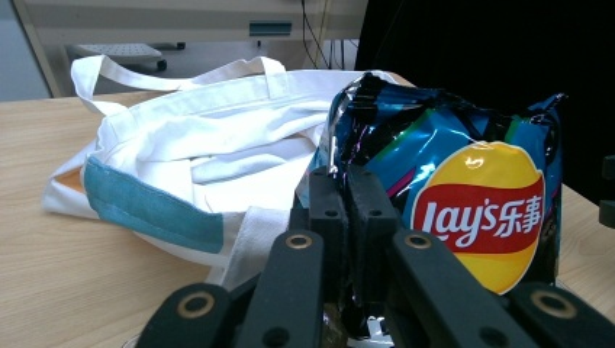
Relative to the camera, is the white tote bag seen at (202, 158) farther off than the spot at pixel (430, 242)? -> Yes
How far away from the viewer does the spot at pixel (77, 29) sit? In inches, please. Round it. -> 45 in
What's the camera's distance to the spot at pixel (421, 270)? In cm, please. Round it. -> 6 cm
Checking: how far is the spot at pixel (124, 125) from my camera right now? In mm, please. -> 279 mm
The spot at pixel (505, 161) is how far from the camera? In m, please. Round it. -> 0.12 m
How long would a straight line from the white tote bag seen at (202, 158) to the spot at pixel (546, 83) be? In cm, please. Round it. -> 122 cm
